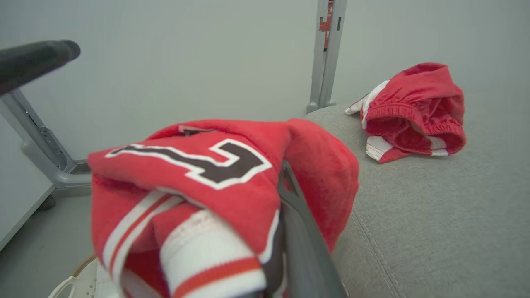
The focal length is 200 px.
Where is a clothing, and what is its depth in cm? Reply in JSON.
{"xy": [411, 110], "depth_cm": 24.1}
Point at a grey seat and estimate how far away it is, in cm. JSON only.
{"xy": [435, 239], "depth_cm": 19.4}
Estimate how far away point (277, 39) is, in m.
0.595
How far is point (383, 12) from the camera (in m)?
0.571
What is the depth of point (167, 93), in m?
0.653
